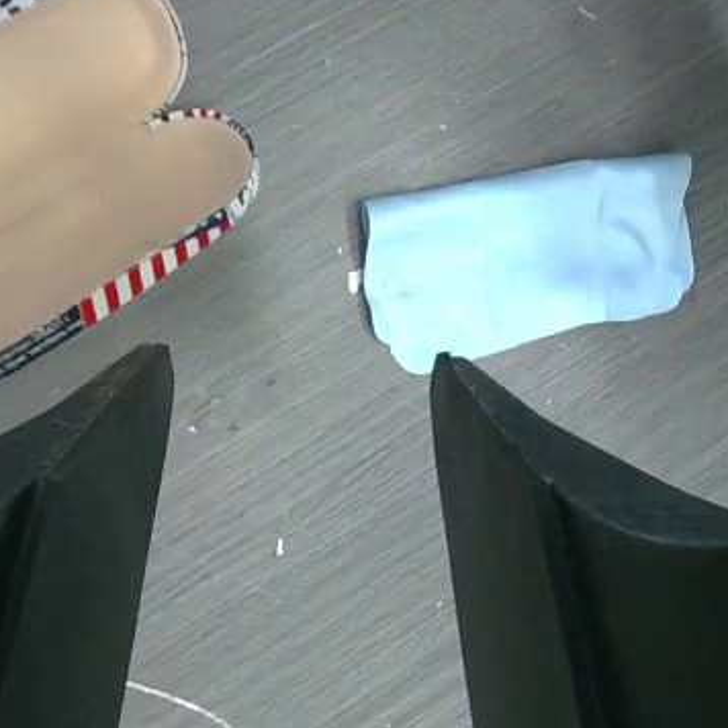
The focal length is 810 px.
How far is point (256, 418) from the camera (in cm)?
30.1
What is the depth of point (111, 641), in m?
0.107
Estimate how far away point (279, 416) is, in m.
0.303
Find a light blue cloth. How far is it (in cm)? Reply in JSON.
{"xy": [487, 266], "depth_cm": 31.6}
